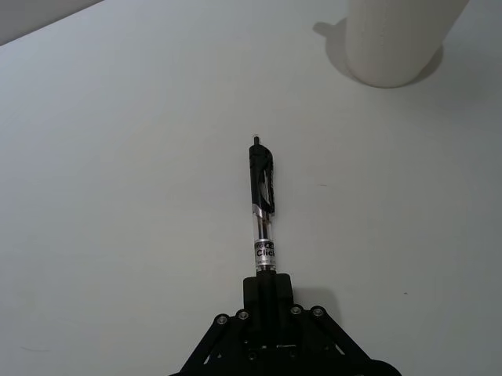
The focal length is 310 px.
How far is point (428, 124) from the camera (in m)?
0.22
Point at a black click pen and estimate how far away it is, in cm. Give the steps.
Position in the image: (260, 197)
Endpoints: (252, 203), (273, 202)
Size in pixels = √((273 − 252)² + (203 − 202)²) = 21 px
Physical size ≈ 1.3 cm
Depth = focal length × physical size ÷ size in pixels = 310 × 1.3 ÷ 21 = 19.2 cm
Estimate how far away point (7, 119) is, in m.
0.24
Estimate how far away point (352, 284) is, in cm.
17.5
